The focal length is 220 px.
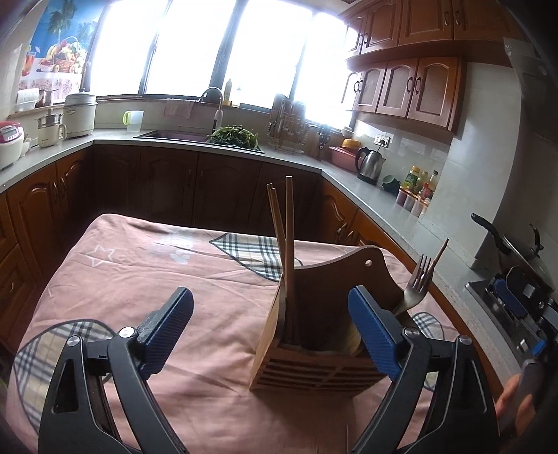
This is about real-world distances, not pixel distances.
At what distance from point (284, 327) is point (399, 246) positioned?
0.615 m

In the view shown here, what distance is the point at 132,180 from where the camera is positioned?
1077mm

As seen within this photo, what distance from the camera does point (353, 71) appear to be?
4.346 feet

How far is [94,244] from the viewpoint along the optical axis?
31.5 centimetres

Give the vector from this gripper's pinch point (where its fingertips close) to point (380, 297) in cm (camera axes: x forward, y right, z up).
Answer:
(6.0, 11.4, -3.4)

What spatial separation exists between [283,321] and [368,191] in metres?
1.081

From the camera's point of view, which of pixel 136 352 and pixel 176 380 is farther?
pixel 176 380

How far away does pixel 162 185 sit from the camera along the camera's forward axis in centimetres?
113.9

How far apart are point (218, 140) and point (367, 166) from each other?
0.990m

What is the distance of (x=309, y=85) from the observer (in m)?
1.614

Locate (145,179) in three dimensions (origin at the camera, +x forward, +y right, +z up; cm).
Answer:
(109.7, -72.0, 29.1)

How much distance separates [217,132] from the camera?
4.287 feet

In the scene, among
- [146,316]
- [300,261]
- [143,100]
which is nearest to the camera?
[146,316]

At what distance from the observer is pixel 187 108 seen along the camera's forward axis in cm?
137.6

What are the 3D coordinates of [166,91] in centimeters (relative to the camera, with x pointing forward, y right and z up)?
(144.3, -89.0, 119.8)

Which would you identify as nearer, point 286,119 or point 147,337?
point 147,337

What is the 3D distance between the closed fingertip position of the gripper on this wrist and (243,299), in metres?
0.211

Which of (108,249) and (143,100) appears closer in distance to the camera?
(108,249)

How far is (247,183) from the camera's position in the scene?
4.003ft

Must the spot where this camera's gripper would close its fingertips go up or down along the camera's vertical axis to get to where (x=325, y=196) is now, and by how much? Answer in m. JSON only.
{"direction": "up", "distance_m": 0.217}

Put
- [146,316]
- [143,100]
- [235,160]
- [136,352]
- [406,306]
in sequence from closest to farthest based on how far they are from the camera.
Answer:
[136,352]
[406,306]
[146,316]
[235,160]
[143,100]

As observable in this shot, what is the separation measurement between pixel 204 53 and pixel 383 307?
2068mm

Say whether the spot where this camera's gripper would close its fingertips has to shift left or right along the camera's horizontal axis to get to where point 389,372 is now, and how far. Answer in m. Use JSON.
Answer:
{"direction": "right", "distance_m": 0.047}

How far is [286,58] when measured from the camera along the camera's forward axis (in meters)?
1.462

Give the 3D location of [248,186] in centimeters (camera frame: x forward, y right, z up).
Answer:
(123.2, -11.7, 24.9)

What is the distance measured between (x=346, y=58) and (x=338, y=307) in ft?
6.001

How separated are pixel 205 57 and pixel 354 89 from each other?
1268 millimetres
